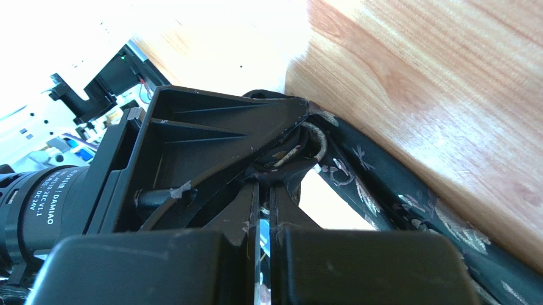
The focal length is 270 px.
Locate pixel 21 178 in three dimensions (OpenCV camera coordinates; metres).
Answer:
(-0.128, 0.014, 0.140)

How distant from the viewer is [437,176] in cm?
11.3

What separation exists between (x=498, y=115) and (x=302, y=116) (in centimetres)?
7.9

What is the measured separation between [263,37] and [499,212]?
0.131 meters

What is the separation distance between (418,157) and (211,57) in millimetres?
173

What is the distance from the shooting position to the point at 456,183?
10.7 centimetres

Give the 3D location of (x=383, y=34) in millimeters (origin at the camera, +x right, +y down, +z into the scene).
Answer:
(39, -40, 92)

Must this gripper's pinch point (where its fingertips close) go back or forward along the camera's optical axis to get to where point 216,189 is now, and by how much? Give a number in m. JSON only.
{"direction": "back", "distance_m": 0.027}

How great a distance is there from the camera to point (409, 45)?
0.087 m

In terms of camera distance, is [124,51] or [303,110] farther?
[124,51]

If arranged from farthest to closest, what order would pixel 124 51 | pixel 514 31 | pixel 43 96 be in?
pixel 124 51 → pixel 43 96 → pixel 514 31

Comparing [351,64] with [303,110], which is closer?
[351,64]

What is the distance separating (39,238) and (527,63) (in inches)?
7.38

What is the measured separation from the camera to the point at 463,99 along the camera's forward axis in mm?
85

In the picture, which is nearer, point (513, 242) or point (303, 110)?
point (513, 242)

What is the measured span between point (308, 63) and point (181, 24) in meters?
0.149

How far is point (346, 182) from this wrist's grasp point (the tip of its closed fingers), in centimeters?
4.6

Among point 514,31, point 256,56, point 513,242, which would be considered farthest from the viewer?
point 256,56

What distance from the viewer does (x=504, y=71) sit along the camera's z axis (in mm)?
72

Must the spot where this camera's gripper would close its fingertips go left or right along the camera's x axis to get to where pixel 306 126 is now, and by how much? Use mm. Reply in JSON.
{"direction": "right", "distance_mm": 22}

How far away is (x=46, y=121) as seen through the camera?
405 millimetres

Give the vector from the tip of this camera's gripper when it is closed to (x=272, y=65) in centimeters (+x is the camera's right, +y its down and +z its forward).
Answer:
(0.3, -6.7, 0.9)

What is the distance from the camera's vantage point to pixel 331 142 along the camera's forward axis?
0.150m

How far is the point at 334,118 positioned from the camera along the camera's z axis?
14.0 centimetres

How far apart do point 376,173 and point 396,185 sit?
0.011 m

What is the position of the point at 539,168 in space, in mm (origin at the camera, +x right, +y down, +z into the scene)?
(80, 5, 80)

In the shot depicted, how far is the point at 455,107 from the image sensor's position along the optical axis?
8.8cm
